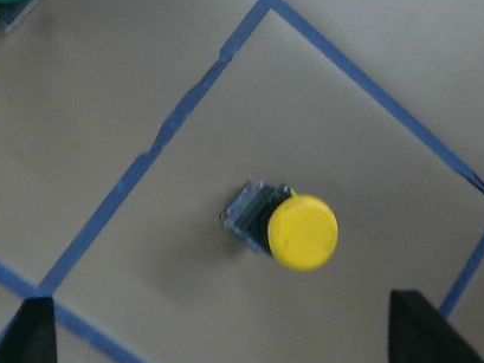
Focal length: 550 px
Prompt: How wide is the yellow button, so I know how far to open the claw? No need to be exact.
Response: Somewhere near 0.04 m.

